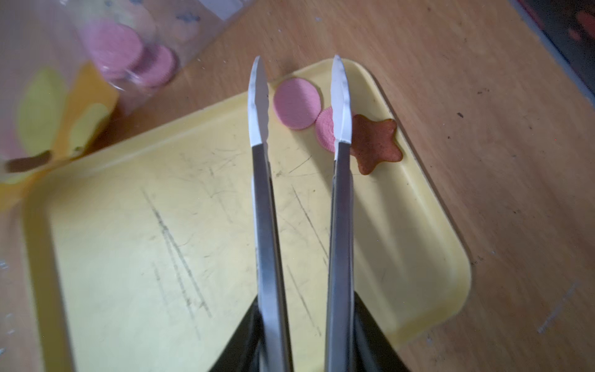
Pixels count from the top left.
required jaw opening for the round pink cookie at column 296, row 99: 4.4 cm
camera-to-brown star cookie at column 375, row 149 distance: 17.4 cm
